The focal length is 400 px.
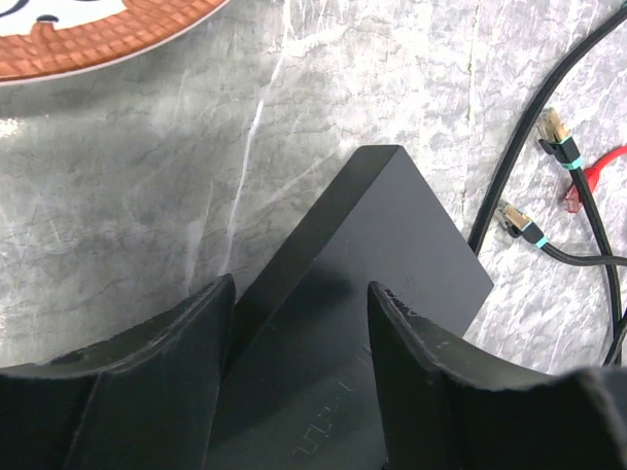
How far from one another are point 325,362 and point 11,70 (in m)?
0.126

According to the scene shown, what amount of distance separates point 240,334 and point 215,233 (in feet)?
0.123

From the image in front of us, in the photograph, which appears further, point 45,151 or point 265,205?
point 265,205

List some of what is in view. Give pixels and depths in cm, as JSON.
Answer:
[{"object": "grey marbled desk", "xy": [111, 197], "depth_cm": 12.8}, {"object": "patterned dish", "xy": [91, 33], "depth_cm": 9.0}]

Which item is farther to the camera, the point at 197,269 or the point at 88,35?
the point at 197,269

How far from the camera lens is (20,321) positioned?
0.391 ft

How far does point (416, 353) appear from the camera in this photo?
0.081 m

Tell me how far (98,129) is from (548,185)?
262mm

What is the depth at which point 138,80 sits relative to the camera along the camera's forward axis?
0.126 meters

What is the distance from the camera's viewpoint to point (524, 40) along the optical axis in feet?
0.742

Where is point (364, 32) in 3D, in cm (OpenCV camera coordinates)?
(2.2, -8.5, 16.8)

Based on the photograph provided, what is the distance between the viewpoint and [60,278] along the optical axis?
12.3 cm

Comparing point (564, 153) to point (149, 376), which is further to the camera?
point (564, 153)

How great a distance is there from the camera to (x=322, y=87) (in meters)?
0.162

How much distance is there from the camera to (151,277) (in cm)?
13.8

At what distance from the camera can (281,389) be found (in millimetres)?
143

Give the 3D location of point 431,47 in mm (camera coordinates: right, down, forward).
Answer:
(56, -88, 190)

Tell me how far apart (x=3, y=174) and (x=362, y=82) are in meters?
0.132
